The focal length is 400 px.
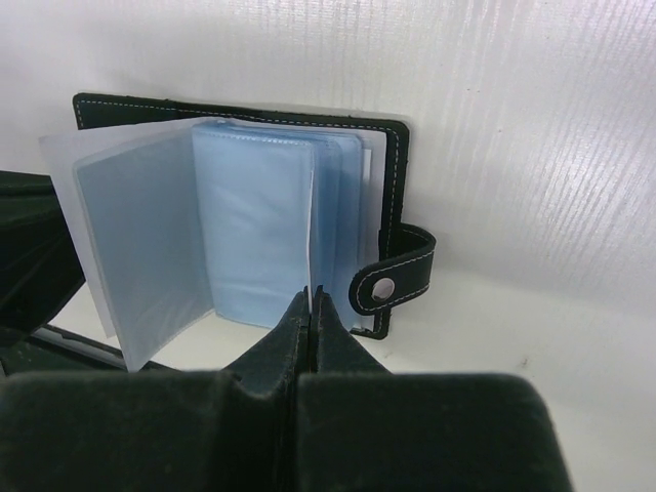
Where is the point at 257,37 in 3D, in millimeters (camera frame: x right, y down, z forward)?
(-27, -79, 150)

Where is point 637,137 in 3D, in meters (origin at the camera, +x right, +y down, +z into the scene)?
(0.098, -0.035, 0.127)

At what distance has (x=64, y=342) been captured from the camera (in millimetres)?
302

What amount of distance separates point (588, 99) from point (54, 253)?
0.207 metres

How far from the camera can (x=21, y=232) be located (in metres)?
0.151

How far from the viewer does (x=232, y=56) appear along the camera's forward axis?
15.7cm

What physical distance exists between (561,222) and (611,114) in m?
0.039

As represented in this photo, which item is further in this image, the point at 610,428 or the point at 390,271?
the point at 610,428

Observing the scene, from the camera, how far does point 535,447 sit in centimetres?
3.0

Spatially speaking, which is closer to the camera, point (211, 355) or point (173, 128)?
point (173, 128)

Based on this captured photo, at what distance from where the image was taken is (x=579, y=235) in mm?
147

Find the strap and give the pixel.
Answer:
[400,269]

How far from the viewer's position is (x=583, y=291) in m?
0.156

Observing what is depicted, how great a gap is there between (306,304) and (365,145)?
65 mm

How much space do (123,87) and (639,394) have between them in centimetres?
26.2

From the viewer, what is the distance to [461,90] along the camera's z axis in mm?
137

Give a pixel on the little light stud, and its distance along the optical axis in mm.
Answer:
[383, 290], 138 mm

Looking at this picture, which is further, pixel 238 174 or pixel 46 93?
pixel 46 93

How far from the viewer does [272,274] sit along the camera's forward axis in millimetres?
176
